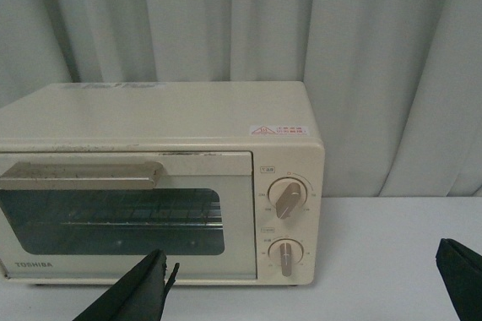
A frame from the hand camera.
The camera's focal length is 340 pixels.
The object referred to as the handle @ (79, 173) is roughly 13.3 cm long.
